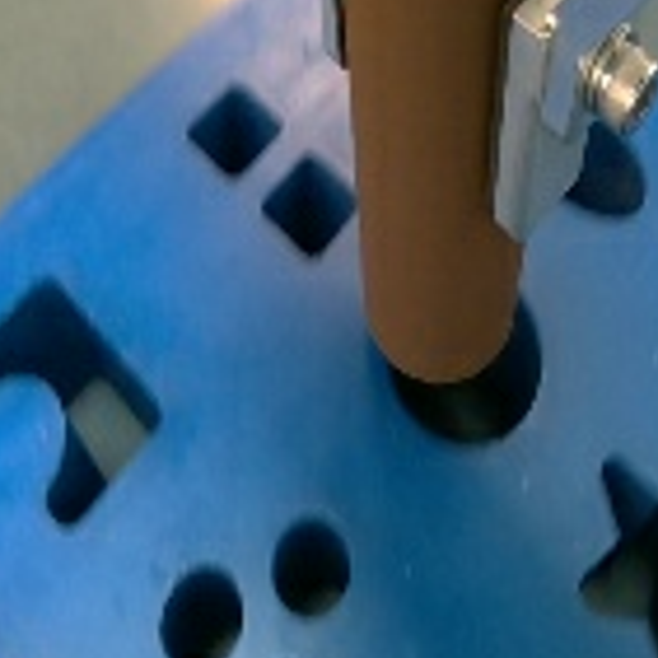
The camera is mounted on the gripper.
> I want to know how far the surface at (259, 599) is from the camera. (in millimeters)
176 millimeters
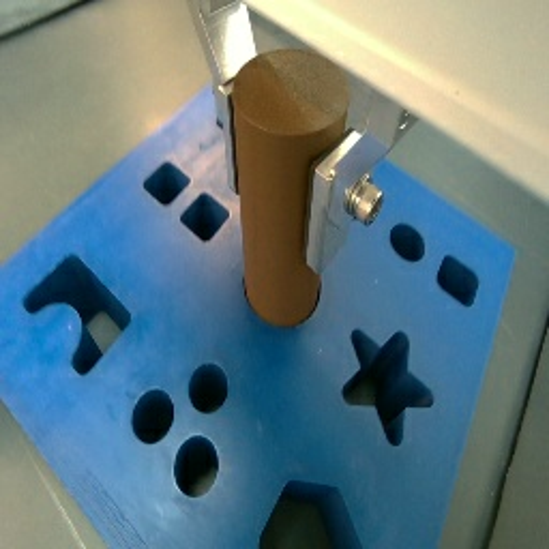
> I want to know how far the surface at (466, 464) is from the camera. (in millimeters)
201 millimeters
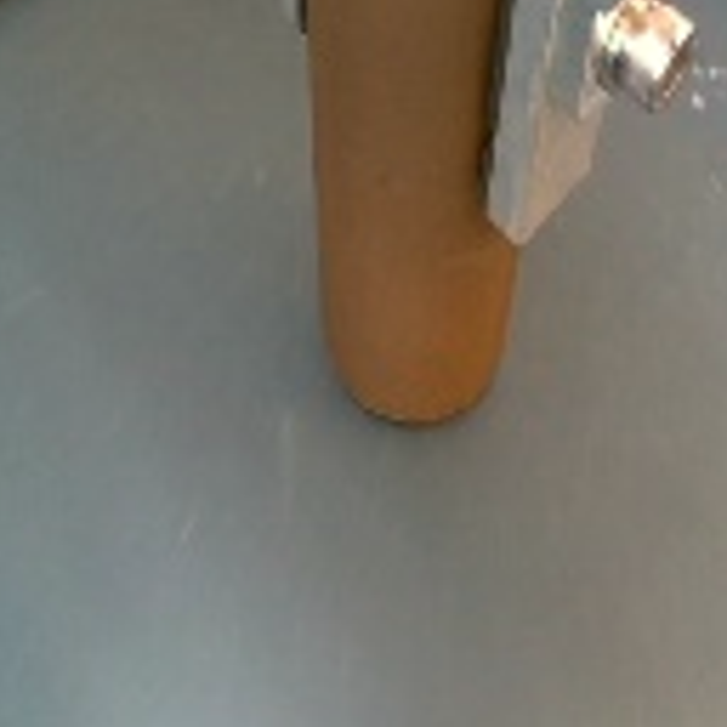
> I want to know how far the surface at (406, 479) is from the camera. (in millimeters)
184 millimeters
